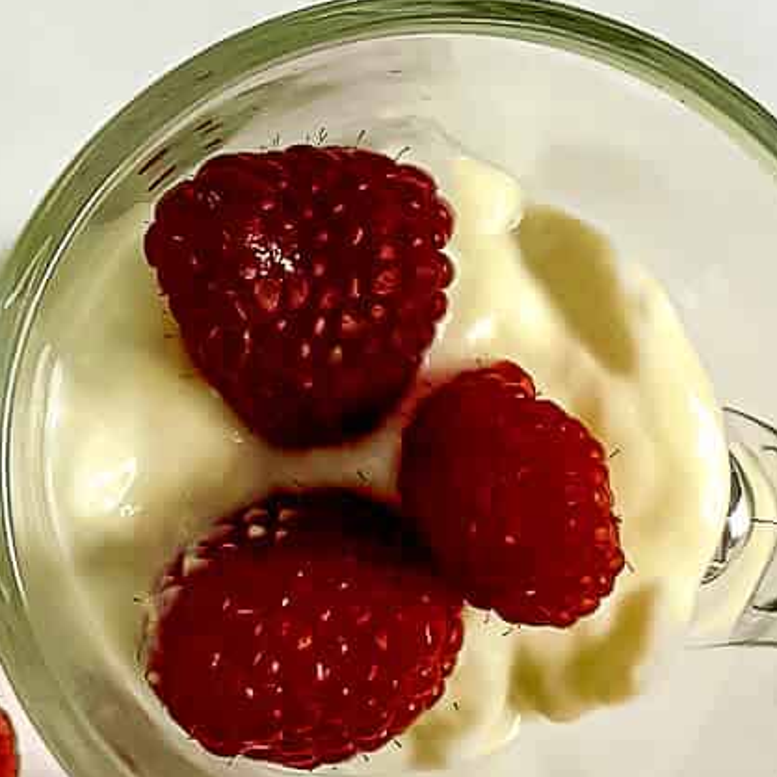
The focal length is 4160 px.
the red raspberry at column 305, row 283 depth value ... 13.6 inches
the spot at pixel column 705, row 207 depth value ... 14.5 inches
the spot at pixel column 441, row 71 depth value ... 14.5 inches
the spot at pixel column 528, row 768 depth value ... 14.4 inches
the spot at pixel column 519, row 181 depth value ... 14.6 inches
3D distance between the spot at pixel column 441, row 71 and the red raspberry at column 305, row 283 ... 1.3 inches
